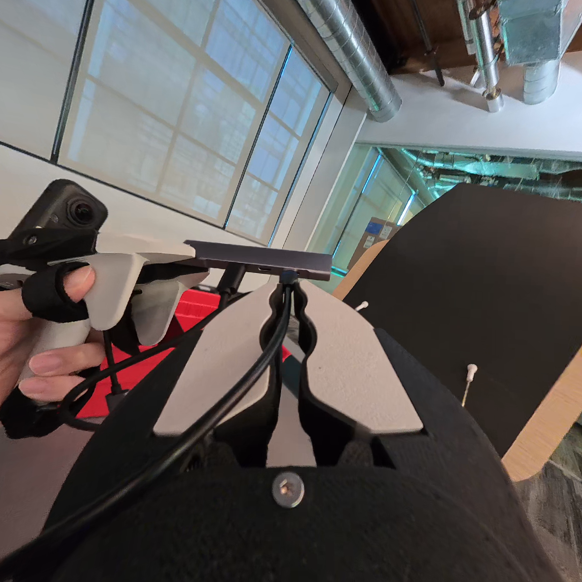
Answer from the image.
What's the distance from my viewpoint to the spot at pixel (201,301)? 0.530 m.
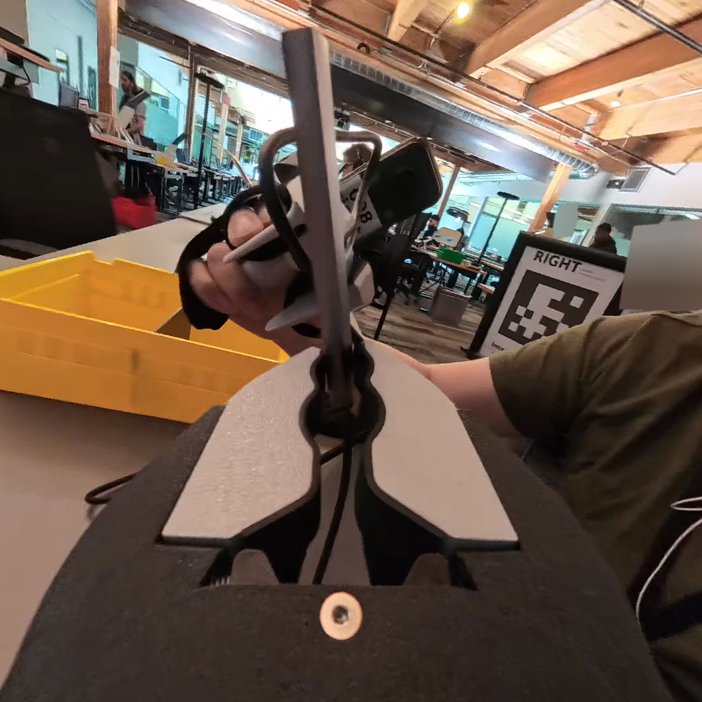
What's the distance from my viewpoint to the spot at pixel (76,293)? 0.449 m.
